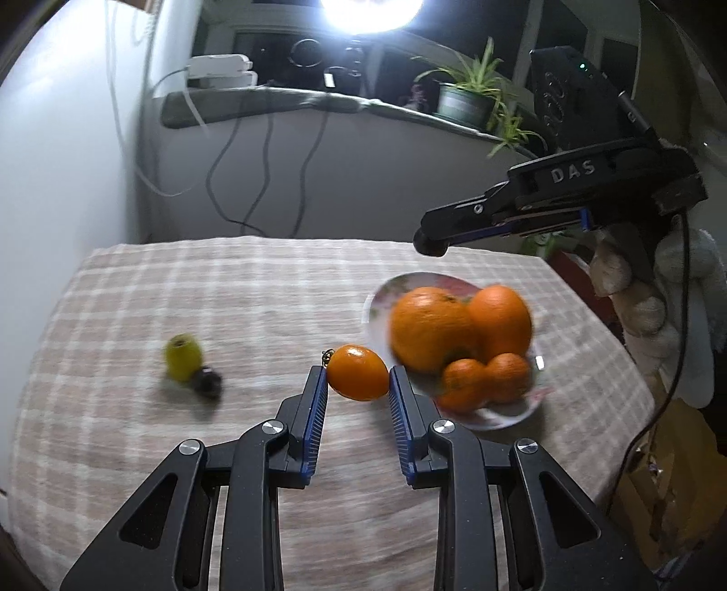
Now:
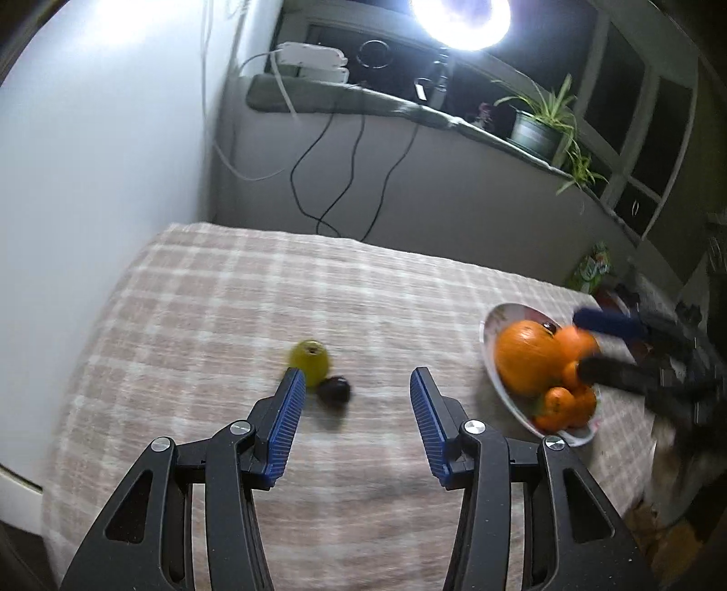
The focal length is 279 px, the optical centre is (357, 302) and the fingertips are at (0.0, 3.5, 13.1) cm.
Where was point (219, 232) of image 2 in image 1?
[132, 250]
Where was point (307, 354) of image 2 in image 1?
[174, 349]
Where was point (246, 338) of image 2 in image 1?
[140, 342]
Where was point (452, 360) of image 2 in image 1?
[344, 342]
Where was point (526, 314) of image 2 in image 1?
[438, 282]
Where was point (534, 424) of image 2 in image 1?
[439, 405]
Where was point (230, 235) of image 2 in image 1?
[140, 251]
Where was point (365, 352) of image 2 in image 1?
[245, 343]
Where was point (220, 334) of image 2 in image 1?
[120, 342]
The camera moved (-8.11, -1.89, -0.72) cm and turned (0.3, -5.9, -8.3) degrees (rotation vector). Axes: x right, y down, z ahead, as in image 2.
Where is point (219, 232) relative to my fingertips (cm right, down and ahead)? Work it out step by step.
In image 1: (132, 250)
Lens distortion: too large to triangulate
Depth by eye ~ 29.8 cm
Right of the camera ~ -16.6 cm
Down from the camera ~ -8.5 cm
Offset = (right, down, depth) - fingertips = (-16.6, -8.5, 29.8) - (0.0, 3.5, 13.1) = (-16.6, -12.0, 16.7) cm
Between the fingers? no
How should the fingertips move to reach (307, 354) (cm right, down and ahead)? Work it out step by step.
In image 1: (174, 349)
Lens distortion: too large to triangulate
Depth by eye ~ 18.5 cm
Right of the camera = (x - centre x) * depth / focal length = (307 - 357) * 18.5 / 279 = -3.3 cm
Down from the camera = (y - centre y) * depth / focal length = (354 - 302) * 18.5 / 279 = 3.4 cm
Offset = (right, down, depth) - fingertips = (-3.3, 3.4, 18.5) - (0.0, 3.5, 13.1) = (-3.3, -0.1, 5.4) cm
Between the fingers? no
